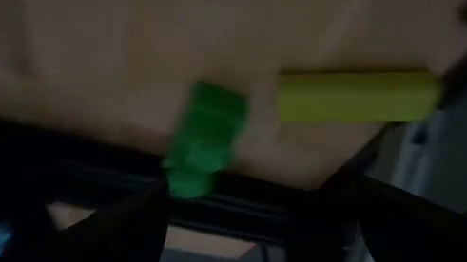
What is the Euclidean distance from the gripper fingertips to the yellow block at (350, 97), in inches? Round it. 3
